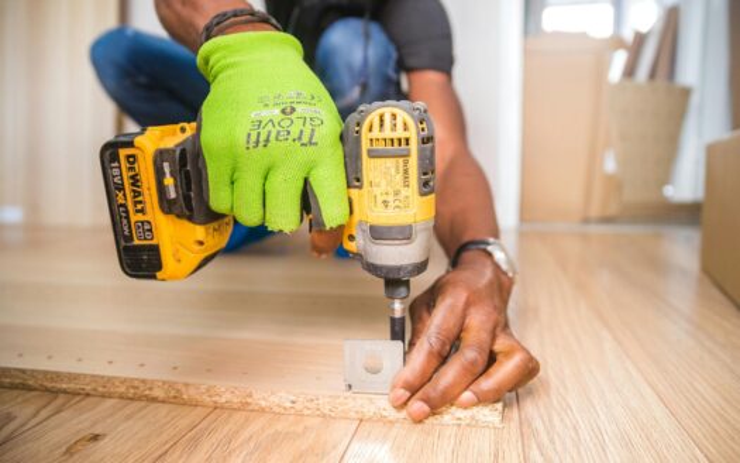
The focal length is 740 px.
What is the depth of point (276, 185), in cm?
52.1
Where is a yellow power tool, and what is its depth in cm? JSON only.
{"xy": [371, 229], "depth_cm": 52.3}
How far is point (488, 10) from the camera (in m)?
1.394
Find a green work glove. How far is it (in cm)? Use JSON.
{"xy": [269, 133], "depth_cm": 50.8}
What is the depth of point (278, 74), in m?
0.530
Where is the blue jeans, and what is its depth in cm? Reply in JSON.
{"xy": [183, 89], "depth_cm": 101.4}
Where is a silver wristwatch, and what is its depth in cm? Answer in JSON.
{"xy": [491, 250], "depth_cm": 66.8}
